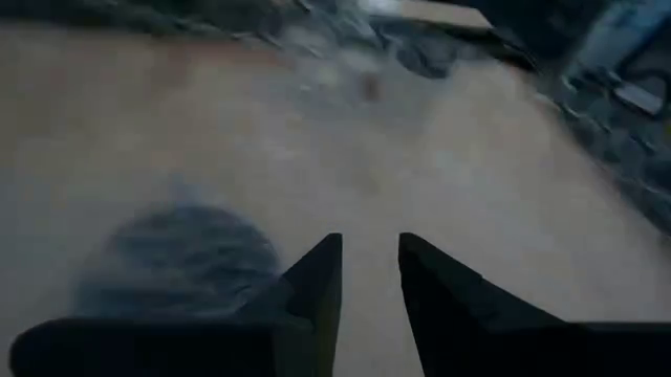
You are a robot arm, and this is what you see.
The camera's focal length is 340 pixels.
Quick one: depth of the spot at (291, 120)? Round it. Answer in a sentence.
The distance from the camera to the spot at (291, 120) is 15 in.
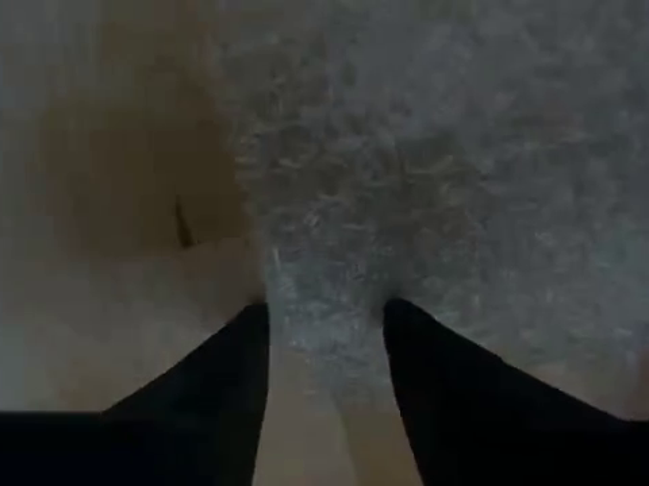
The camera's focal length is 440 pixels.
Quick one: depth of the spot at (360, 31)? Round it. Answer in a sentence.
The distance from the camera to the spot at (360, 31) is 3 in.
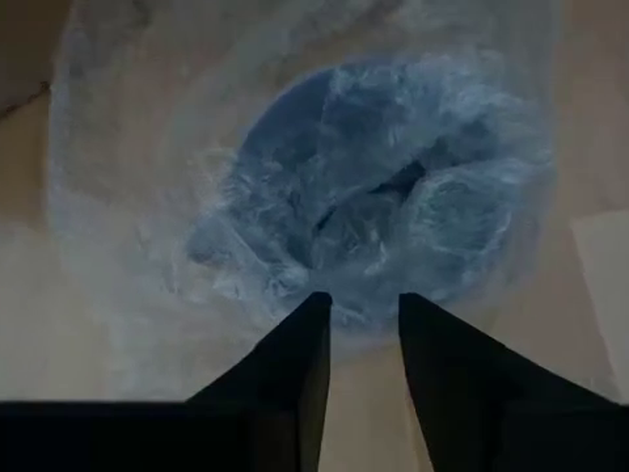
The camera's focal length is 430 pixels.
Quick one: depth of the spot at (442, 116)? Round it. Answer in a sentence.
The distance from the camera to the spot at (442, 116) is 7 in.
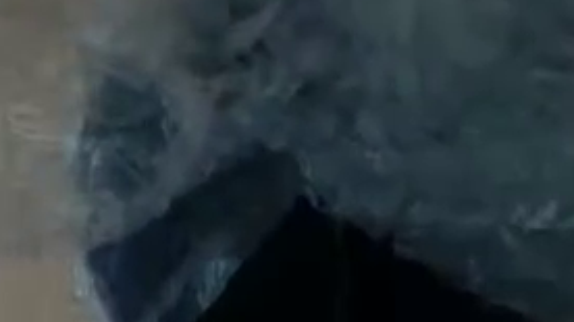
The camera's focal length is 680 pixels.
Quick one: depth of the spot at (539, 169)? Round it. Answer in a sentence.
The distance from the camera to the spot at (539, 169) is 7 in.
